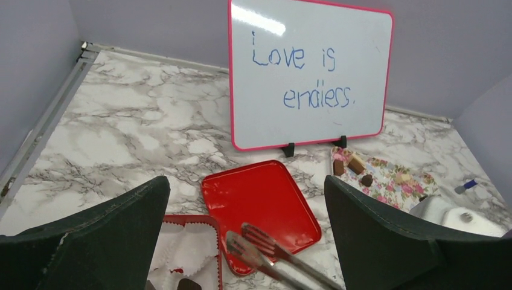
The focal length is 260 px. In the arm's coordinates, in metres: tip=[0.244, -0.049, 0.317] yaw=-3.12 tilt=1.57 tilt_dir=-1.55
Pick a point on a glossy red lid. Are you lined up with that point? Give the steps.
Glossy red lid: pixel (253, 196)
Spot straight below the gripper: below the image
Offset right in the image: about 0.090 m
Offset up in the image: about 0.168 m
Image right, in the arm's axes = (cos(yaw), sin(yaw)) = (cos(-3.12), sin(-3.12)) = (-1.000, -0.022)
Image up, in the arm's axes = (-sin(yaw), cos(yaw)) = (0.022, -1.000)
Move = offset right * image right + offset up * image up = 0.090 * (-1.000, -0.022) + 0.168 * (0.022, -1.000) = (-0.086, -0.170) m
Target = tip + move = (0.244, -0.049) + (-0.086, -0.170) = (0.158, -0.219) m
Distance to move = sqrt((-0.086)^2 + (-0.170)^2) = 0.191 m
Lined up (within 0.02 m)? 0.191 >= 0.02, so no
